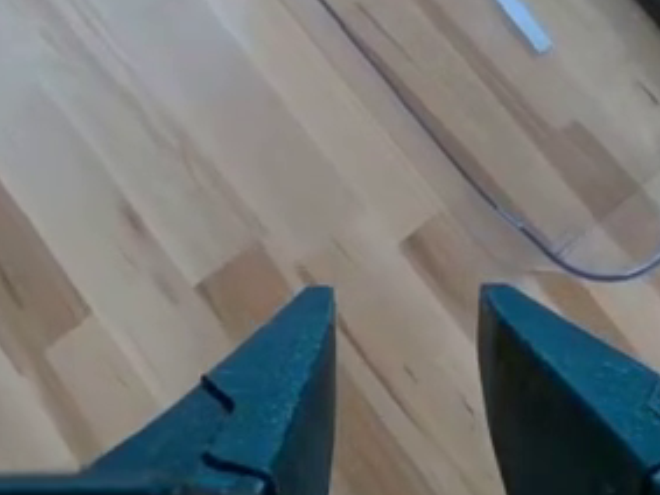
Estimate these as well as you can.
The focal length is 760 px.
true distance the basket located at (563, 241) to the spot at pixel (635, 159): 6 cm
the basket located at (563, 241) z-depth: 38 cm
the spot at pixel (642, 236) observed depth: 38 cm
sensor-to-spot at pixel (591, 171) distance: 38 cm
